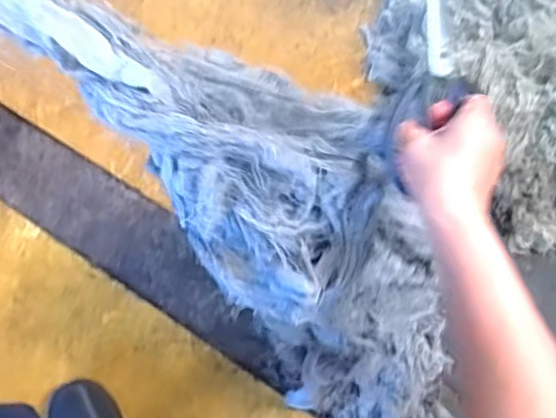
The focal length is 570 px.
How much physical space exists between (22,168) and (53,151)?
64 millimetres

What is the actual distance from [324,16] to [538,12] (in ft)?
1.412

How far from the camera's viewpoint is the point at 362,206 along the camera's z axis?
49.6 centimetres

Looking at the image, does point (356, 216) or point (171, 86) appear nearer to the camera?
point (171, 86)

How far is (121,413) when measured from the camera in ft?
2.927

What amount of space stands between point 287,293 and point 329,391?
0.415 metres

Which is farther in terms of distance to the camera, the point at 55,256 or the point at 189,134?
the point at 55,256

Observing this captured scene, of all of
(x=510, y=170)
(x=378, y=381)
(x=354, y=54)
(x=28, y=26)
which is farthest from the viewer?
(x=354, y=54)

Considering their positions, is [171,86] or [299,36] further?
[299,36]

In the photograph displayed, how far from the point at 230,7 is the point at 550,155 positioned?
2.419 feet

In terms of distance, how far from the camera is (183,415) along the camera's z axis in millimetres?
878

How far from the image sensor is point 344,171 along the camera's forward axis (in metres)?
0.482

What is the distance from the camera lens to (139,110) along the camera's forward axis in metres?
0.424

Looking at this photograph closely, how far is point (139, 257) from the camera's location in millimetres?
1001

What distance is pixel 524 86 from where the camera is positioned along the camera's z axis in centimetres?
88.0

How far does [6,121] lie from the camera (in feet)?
3.894

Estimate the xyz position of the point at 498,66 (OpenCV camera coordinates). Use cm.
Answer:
(35.9, -23.1, 88.8)

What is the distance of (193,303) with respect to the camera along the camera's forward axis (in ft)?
3.101

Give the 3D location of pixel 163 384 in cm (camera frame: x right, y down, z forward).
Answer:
(-17.2, 26.8, 90.1)

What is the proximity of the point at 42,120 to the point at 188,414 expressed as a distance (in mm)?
641

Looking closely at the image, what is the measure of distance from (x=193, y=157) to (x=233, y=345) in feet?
1.798

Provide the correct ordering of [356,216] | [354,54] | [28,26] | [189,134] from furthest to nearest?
[354,54] > [356,216] > [189,134] > [28,26]

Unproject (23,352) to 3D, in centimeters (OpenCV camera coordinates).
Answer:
(-40.9, 23.2, 97.9)
